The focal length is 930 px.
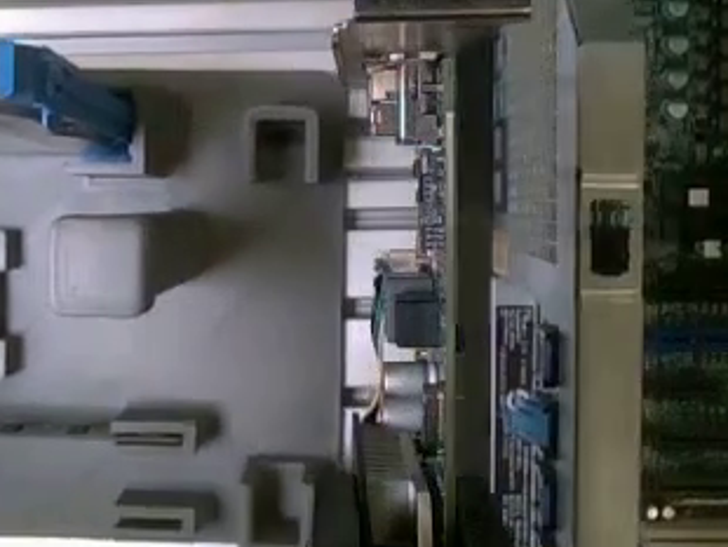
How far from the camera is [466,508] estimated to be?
0.442 ft

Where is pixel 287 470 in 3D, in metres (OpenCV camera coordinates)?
(-0.033, 0.084, 0.402)

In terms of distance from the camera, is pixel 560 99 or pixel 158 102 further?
pixel 158 102

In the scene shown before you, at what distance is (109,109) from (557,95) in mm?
169

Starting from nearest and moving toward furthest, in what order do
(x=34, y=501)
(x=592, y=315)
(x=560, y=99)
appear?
(x=592, y=315)
(x=560, y=99)
(x=34, y=501)

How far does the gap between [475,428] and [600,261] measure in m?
0.11

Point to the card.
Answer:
[442, 353]

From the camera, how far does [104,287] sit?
10.43 inches

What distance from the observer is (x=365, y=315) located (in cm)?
41.2

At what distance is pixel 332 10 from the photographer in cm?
40.3

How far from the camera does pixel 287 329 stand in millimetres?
408

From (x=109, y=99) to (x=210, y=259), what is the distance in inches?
3.67

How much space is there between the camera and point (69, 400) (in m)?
0.41

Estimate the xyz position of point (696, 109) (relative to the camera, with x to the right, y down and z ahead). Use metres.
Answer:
(0.138, -0.068, 0.384)

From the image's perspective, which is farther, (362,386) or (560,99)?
(362,386)

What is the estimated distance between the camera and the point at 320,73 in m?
0.40

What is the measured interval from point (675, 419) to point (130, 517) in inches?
9.21

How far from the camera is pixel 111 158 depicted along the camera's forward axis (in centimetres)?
37.0
